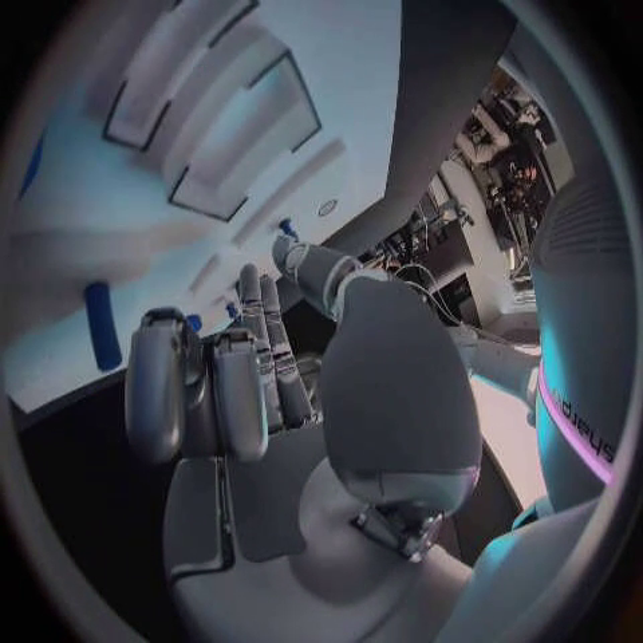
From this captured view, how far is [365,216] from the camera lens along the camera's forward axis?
288mm

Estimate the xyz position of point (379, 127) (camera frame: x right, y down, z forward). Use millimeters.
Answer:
(51, -123, 107)

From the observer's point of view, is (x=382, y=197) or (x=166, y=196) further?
(x=382, y=197)

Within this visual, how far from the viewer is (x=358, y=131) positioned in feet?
0.340

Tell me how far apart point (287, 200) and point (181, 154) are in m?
0.090

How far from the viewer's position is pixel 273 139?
65 millimetres

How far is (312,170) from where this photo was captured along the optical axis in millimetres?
117

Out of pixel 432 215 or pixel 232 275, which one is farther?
pixel 432 215

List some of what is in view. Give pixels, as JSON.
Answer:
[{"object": "blue peg", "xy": [101, 326]}]

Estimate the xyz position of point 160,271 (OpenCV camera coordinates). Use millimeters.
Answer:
(-118, -30, 104)

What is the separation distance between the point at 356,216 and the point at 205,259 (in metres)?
0.228

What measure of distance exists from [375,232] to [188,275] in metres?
0.436

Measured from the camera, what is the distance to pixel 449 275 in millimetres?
1212

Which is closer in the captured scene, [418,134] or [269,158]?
[269,158]

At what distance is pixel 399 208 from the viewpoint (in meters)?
0.358

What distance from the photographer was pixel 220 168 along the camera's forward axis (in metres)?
0.062

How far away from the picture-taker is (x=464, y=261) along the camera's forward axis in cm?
111.2

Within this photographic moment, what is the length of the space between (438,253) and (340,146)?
5.075 feet
